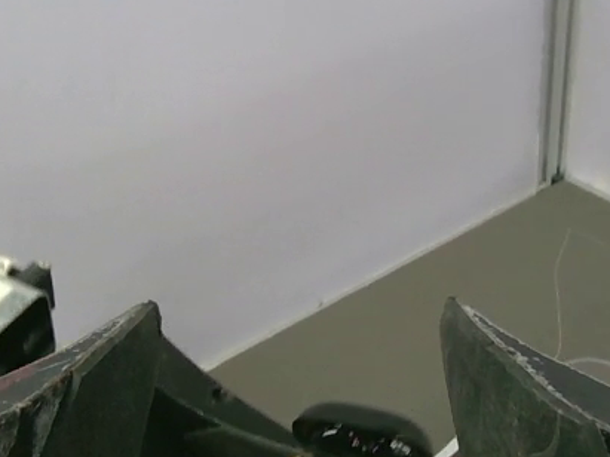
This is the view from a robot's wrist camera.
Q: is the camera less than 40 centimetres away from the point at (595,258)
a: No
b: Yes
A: a
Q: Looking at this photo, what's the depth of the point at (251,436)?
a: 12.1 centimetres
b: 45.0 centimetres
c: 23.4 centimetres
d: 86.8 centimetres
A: c
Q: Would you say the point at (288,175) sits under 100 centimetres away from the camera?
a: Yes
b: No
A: a
